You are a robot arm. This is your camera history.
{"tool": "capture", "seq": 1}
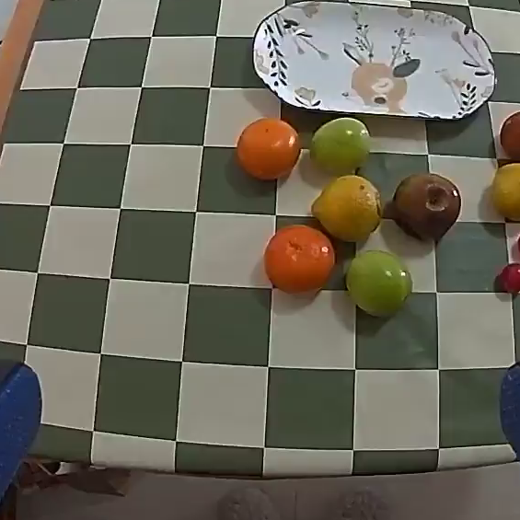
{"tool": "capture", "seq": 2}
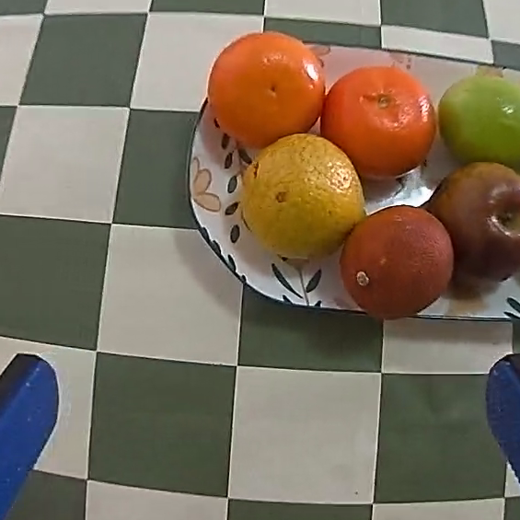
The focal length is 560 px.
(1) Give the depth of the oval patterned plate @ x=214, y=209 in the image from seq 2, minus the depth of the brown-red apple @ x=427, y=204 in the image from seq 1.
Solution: -196 mm
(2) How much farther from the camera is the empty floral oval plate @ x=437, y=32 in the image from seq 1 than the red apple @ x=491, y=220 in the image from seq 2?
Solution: 366 mm
